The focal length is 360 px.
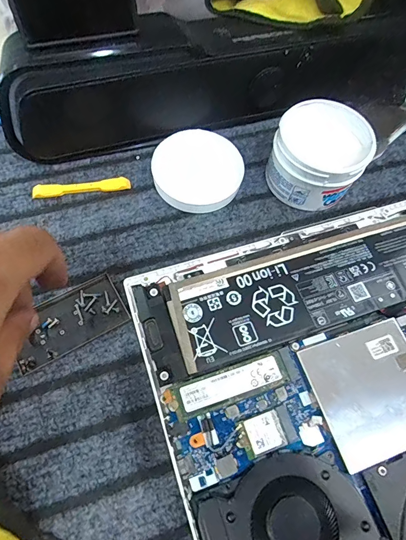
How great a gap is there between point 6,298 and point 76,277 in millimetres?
152

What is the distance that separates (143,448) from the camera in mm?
229

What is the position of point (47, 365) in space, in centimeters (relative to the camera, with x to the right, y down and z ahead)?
(-10.7, 6.6, 24.4)

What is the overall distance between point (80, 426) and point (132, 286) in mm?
98

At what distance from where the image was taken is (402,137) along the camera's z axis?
355 millimetres

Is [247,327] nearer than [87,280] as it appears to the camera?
Yes

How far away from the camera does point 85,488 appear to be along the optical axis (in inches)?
8.57

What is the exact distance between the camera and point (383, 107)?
0.32m

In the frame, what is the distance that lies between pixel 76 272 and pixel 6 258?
145mm

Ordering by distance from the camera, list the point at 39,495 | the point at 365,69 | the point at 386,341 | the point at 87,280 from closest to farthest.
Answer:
the point at 39,495 < the point at 386,341 < the point at 87,280 < the point at 365,69

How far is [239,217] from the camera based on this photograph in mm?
305

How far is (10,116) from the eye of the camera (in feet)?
0.87

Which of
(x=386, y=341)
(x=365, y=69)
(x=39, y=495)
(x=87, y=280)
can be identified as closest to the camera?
(x=39, y=495)

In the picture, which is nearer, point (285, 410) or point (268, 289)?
point (285, 410)

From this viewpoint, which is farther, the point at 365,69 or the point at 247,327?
the point at 365,69

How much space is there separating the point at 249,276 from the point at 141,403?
0.377ft

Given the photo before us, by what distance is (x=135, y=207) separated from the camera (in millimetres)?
301

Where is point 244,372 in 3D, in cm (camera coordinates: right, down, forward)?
(2.7, 6.7, 23.2)

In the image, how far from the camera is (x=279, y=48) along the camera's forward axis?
0.29 m

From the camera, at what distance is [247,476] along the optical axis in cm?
20.9

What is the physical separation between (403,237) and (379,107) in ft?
0.41

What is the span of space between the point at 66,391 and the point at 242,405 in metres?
0.12

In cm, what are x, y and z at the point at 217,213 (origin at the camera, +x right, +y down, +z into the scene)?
(1.2, -4.8, 30.5)
